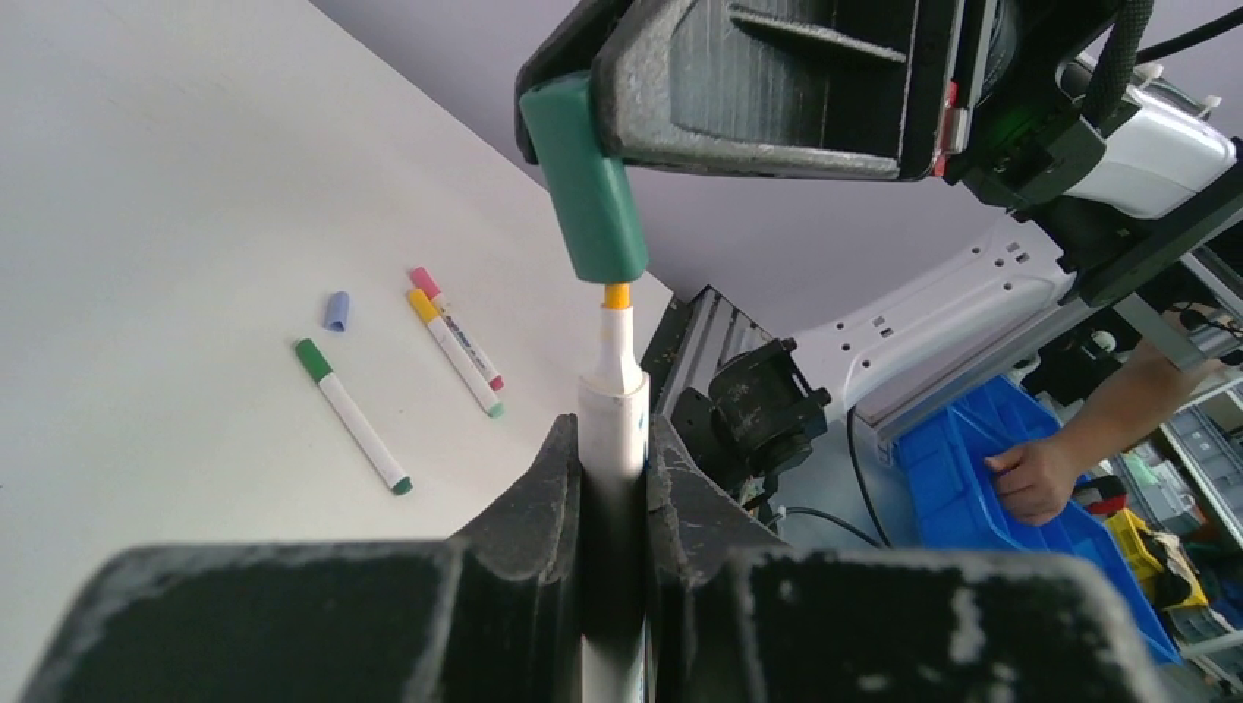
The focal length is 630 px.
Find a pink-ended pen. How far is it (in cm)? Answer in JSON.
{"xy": [421, 277], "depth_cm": 51.4}
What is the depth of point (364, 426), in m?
0.402
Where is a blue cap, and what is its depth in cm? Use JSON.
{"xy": [339, 303], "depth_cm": 45.3}
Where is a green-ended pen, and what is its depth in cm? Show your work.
Position in the image: (312, 359)
Edge pixels: (299, 341), (406, 493)
Apparent size = sqrt((406 - 299)**2 + (493 - 341)**2) = 186 px
Actual size ~ 12.5 cm
Distance = focal length * actual size / apparent size = 630 * 12.5 / 186 = 42.3 cm
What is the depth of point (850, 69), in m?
0.131
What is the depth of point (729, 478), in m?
0.501
